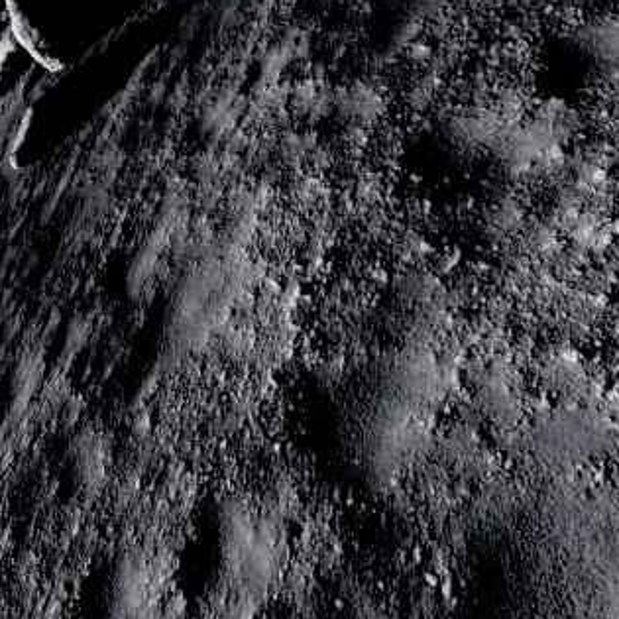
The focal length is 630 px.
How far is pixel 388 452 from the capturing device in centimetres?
377

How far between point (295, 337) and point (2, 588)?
11.2 ft

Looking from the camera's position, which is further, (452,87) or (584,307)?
(452,87)

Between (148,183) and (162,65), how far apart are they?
9.76 feet

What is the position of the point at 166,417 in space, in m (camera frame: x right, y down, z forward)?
(-1.23, 0.91, 5.18)

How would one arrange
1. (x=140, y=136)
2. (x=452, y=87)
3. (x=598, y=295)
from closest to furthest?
(x=598, y=295) → (x=452, y=87) → (x=140, y=136)

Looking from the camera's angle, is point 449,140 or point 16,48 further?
point 16,48

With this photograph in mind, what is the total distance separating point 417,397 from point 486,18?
3.50 metres

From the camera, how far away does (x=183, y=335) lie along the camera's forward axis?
5.72 m

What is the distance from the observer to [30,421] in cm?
659

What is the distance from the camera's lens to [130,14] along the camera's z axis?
40.4ft

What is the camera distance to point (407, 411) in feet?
12.7

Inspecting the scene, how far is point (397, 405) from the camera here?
393cm

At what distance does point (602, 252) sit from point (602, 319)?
1.42 ft

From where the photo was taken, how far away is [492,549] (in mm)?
3144

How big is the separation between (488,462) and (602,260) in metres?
1.26

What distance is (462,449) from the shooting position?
11.6 ft

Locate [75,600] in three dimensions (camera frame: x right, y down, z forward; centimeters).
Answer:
(-177, 219, 454)

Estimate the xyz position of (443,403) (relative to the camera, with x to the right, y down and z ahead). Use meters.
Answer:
(0.70, 0.52, 3.76)

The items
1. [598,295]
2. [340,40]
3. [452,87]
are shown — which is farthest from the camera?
[340,40]

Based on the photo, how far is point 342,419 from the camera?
4084mm

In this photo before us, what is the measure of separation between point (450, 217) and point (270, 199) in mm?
2022

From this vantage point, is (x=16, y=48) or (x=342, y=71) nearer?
(x=342, y=71)
